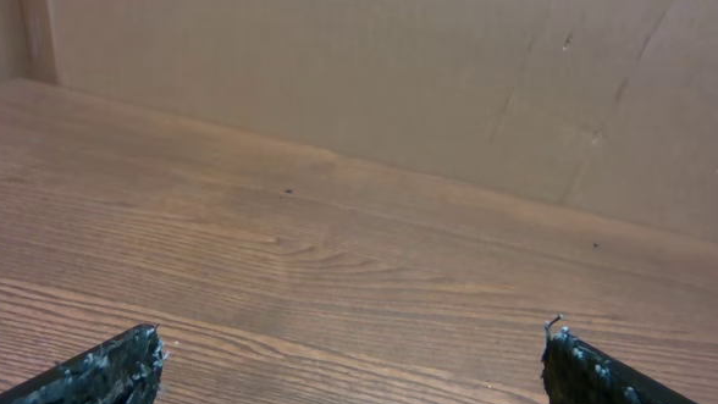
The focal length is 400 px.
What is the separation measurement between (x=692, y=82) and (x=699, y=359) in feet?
1.242

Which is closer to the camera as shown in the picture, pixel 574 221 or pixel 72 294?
pixel 72 294

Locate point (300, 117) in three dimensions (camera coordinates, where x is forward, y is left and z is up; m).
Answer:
(0.608, 0.089, 0.128)

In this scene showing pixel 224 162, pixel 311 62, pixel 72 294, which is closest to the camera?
pixel 72 294

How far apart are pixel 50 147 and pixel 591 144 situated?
71.8 centimetres

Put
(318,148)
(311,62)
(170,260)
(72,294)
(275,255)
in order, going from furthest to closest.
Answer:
(318,148) > (311,62) > (275,255) > (170,260) > (72,294)

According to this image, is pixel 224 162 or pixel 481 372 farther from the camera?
pixel 224 162

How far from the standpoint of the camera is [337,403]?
261 mm

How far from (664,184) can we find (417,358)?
0.547 meters

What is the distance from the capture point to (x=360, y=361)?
294 mm

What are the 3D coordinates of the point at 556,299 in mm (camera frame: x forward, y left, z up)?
(414, -208, -103)

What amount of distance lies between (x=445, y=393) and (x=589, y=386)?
0.233 m

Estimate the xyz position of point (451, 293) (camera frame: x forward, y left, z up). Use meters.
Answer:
(0.384, -0.090, -0.089)

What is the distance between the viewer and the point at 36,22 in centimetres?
58.0

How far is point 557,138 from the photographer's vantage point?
1.942 ft

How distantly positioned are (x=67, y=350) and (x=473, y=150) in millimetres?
539

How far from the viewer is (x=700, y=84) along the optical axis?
54.3 cm

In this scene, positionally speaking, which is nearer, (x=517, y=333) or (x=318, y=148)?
(x=517, y=333)

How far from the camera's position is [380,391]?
10.88 inches

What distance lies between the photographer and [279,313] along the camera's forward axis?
1.044 feet

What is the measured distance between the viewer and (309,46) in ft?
1.842

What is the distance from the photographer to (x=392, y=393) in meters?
0.277

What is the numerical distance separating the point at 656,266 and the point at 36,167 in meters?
0.757
